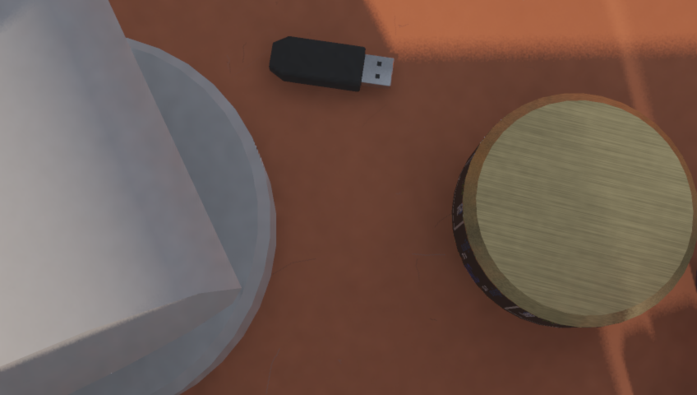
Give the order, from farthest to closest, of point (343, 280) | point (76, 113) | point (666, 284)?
point (343, 280), point (666, 284), point (76, 113)

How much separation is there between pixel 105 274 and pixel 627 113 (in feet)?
0.688

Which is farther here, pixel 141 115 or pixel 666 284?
pixel 666 284

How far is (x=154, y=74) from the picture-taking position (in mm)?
272

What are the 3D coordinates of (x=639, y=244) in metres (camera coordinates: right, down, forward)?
(0.102, 0.017, 0.264)

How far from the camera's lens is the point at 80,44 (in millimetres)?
142

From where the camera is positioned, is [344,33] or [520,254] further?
[344,33]

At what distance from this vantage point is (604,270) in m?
0.262

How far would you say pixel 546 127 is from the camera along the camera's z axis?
0.271m

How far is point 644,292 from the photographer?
0.856 feet

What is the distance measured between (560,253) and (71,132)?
0.183m

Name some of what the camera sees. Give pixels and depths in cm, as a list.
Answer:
- can (575, 212): 26.5 cm

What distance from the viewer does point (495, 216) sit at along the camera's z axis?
0.265m

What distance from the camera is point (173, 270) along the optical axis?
133mm

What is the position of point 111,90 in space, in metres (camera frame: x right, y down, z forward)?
(-0.045, -0.020, 0.143)

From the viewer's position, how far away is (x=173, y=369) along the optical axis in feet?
0.834

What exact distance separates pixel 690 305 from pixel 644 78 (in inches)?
3.68

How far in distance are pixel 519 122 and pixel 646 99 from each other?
2.90 inches
